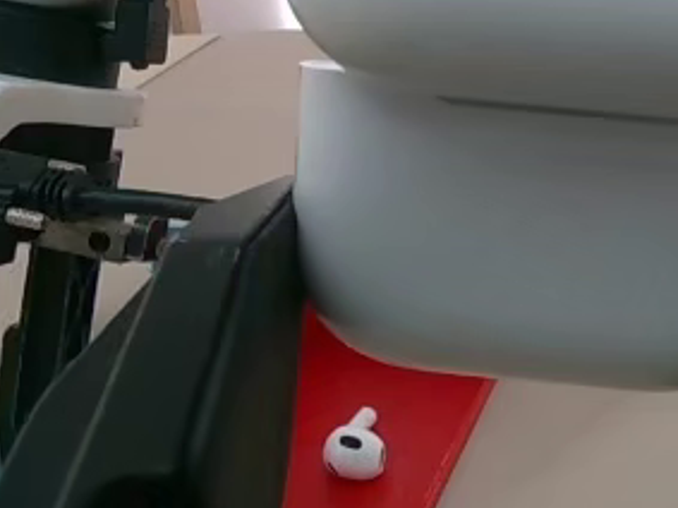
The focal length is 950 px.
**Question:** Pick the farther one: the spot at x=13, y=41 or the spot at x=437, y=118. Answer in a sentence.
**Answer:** Seen from the camera, of the spot at x=13, y=41 and the spot at x=437, y=118 the further one is the spot at x=13, y=41.

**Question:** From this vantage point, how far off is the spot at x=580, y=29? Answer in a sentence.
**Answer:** The spot at x=580, y=29 sits 72 mm from the camera.

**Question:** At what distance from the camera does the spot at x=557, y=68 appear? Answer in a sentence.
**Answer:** The spot at x=557, y=68 appears at a camera distance of 75 mm.

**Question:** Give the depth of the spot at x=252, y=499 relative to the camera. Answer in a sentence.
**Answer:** Relative to the camera, the spot at x=252, y=499 sits at a depth of 78 mm.

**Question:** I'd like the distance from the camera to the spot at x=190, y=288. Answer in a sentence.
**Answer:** Along the camera's viewing axis, the spot at x=190, y=288 is 76 mm out.

